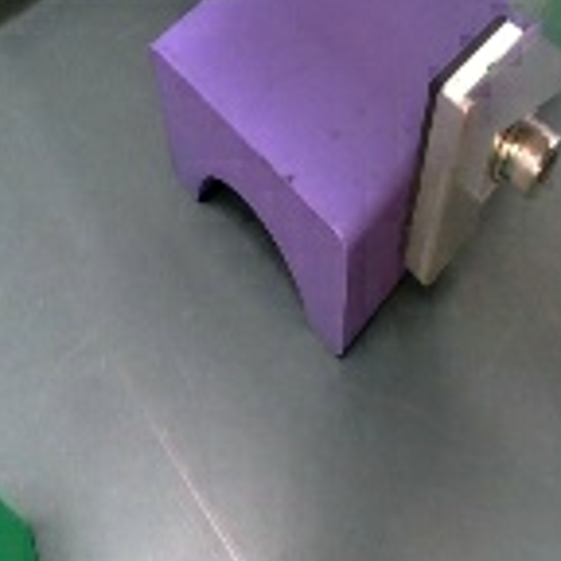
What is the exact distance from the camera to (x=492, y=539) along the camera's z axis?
4.80 inches

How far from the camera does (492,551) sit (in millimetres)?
121

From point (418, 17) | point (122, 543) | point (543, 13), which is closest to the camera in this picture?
point (543, 13)

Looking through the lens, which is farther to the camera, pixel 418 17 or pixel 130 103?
pixel 130 103

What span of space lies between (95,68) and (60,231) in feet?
0.146

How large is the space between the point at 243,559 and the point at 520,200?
0.095 m

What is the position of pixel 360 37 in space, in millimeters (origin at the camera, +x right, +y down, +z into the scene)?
(19, -44, 144)

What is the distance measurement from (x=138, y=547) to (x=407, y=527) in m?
0.054

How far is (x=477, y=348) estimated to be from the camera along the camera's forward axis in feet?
0.456

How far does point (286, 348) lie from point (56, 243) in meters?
0.062

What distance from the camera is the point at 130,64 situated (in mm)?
180

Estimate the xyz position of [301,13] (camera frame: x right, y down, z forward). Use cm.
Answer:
(0.5, -4.9, 14.7)

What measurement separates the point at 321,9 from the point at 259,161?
3.7 cm

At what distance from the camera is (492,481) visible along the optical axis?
127mm

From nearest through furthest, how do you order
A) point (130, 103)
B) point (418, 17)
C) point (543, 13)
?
point (543, 13) < point (418, 17) < point (130, 103)

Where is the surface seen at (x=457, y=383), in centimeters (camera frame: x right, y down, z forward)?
(4.0, 1.7, 13.6)

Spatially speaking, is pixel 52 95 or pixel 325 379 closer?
pixel 325 379

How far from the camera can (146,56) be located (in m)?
0.181

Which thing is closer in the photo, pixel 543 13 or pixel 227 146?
pixel 543 13

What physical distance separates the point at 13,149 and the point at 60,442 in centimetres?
6.8

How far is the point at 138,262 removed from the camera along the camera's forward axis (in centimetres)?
15.1

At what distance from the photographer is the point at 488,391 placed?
0.135 m

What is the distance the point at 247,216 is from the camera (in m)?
0.156
